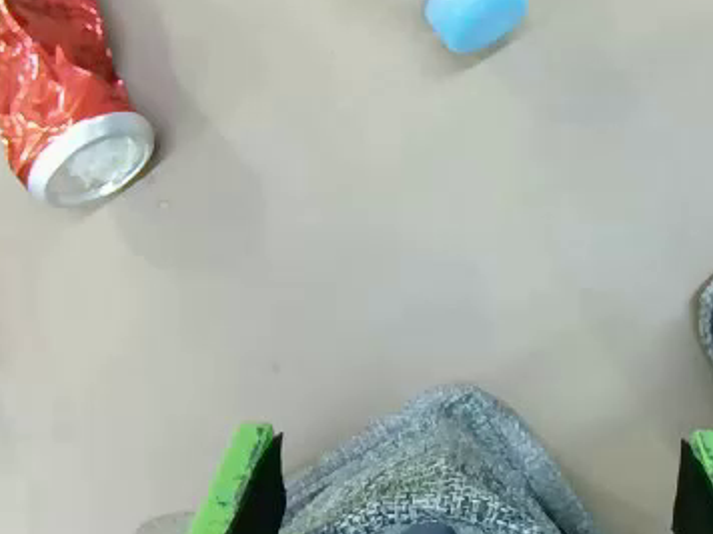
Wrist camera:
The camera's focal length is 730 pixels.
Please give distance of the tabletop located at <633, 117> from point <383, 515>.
~17.0 centimetres.
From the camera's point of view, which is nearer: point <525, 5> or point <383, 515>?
Point <383, 515>.
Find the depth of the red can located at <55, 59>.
~24.5 centimetres.
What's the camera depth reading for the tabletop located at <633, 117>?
~23.7 centimetres.
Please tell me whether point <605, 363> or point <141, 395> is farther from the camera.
Point <141, 395>.
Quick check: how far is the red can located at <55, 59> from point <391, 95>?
~12.6 centimetres.
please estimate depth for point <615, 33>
~24.1 centimetres.
